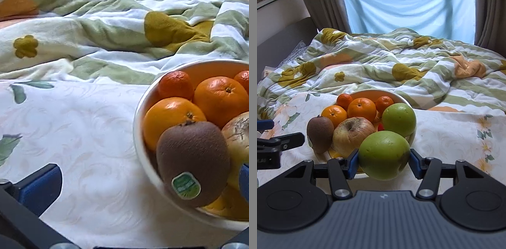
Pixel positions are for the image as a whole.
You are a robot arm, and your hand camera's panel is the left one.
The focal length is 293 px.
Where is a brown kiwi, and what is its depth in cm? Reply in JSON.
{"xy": [193, 163], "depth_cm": 19.1}
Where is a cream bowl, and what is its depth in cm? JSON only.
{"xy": [146, 100], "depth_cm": 27.6}
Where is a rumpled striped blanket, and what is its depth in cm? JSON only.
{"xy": [111, 22], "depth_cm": 69.4}
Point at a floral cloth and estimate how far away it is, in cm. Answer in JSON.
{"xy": [80, 132], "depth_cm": 29.3}
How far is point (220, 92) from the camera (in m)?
0.26
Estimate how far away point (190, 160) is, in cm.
19.1
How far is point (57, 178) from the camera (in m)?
0.14
